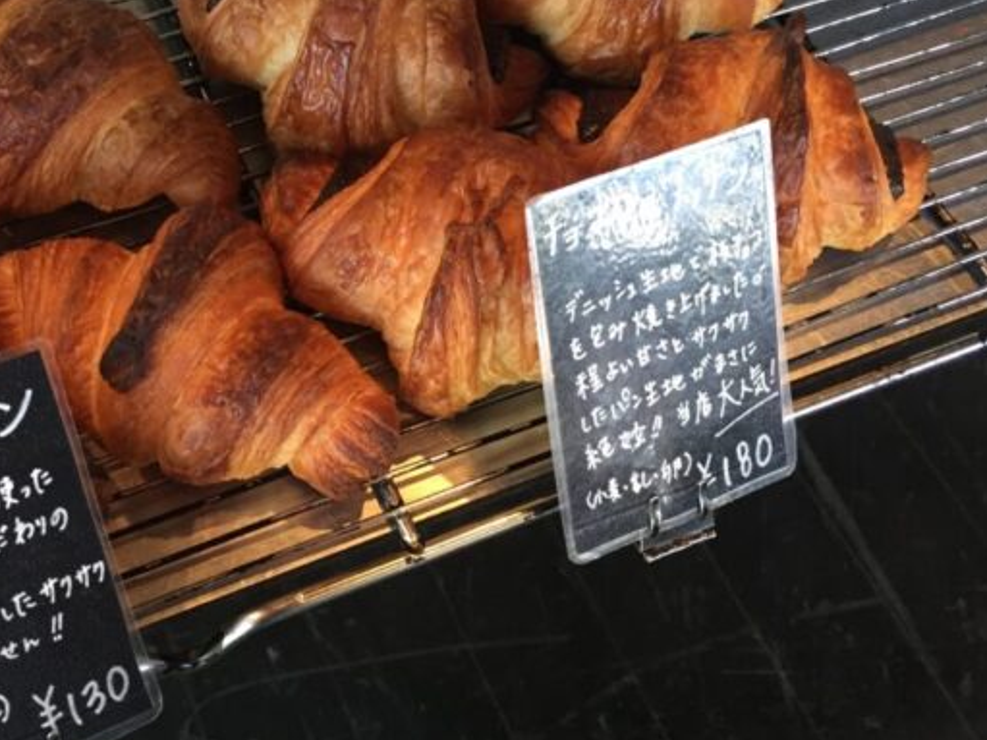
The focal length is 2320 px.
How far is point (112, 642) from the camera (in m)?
0.60
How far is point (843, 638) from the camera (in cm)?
73.9
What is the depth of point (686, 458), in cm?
64.1
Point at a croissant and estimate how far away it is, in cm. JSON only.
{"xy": [192, 352], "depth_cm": 64.8}
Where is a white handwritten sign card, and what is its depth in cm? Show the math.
Position in the image: (663, 342)
Edges: (644, 547), (682, 149)
Span in the image = sqrt((682 - 644)**2 + (547 - 149)**2) = 400 px
Real span ~ 10.7 cm
Distance = focal length * real span / span in the image = 2320 * 10.7 / 400 = 62.1 cm
